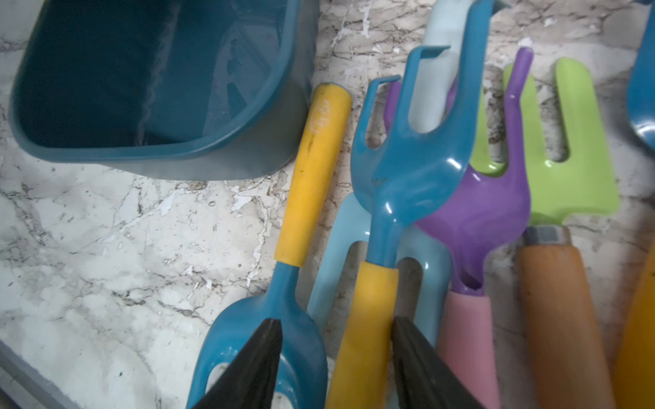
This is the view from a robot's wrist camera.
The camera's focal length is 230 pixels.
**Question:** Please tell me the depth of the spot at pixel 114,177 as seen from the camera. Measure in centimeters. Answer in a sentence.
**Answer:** In camera coordinates, the spot at pixel 114,177 has a depth of 19 cm.

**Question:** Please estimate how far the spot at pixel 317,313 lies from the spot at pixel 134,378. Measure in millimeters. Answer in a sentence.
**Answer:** The spot at pixel 317,313 and the spot at pixel 134,378 are 133 mm apart.

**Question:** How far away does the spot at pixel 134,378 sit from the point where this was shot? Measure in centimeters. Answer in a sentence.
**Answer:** The camera is separated from the spot at pixel 134,378 by 15 cm.

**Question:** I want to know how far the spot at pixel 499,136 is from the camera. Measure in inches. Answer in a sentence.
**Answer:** Looking through the camera, the spot at pixel 499,136 is about 5 in away.

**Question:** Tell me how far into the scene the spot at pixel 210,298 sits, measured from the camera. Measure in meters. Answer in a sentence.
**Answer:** The spot at pixel 210,298 lies at roughly 0.15 m from the camera.

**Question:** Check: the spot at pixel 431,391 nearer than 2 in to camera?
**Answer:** No.

